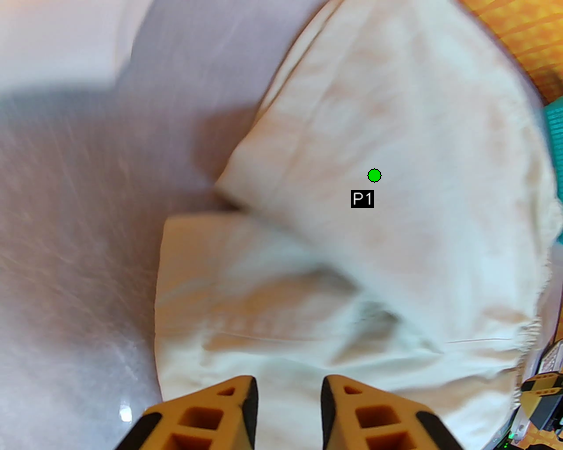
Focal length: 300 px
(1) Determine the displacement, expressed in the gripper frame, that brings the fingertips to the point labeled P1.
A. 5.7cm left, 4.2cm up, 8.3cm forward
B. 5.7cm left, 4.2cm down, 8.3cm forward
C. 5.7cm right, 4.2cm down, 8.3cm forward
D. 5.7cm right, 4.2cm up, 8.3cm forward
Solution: D.
